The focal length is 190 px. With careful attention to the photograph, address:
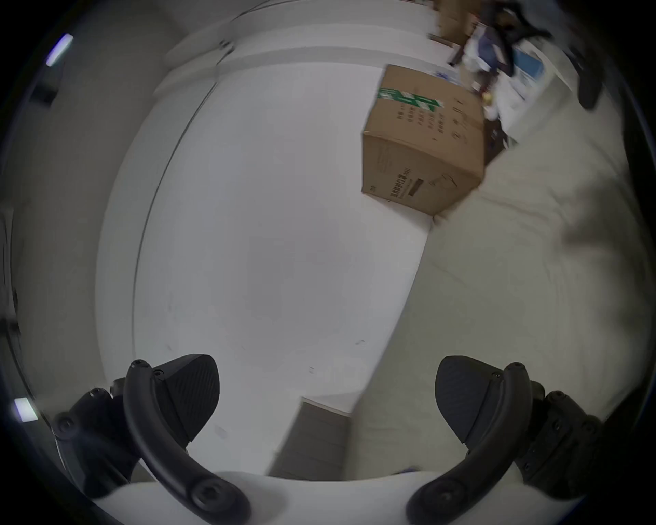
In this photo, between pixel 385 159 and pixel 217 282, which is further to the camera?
pixel 217 282

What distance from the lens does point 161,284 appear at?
1.443m

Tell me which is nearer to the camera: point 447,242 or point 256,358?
point 447,242

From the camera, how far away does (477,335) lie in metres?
0.374

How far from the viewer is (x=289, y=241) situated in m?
1.267

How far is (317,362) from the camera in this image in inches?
47.29

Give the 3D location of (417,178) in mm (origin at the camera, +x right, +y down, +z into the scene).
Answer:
(393, -374, 746)

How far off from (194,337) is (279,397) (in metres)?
0.890

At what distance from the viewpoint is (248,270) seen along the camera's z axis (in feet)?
4.271

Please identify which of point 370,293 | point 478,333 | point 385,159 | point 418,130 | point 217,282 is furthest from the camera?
point 217,282

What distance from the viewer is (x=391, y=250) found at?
1.169 m

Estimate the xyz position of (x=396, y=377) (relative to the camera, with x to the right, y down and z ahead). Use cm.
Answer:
(31.0, 52.2, 75.5)

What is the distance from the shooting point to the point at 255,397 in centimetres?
124.7

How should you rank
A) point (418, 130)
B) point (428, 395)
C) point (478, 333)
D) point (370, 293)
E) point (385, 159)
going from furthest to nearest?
point (370, 293)
point (385, 159)
point (418, 130)
point (428, 395)
point (478, 333)

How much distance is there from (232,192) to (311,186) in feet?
2.155

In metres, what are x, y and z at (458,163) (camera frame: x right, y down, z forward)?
(0.480, -0.369, 0.548)

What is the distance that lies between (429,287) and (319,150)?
117.7 centimetres

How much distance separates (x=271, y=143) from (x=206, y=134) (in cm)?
90.2

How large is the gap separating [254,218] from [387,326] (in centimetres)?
117.0

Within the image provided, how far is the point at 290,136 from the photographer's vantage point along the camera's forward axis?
1.316 m

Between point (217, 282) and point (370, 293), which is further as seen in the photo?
point (217, 282)

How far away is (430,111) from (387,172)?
34.9 centimetres

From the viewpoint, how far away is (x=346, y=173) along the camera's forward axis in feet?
4.053
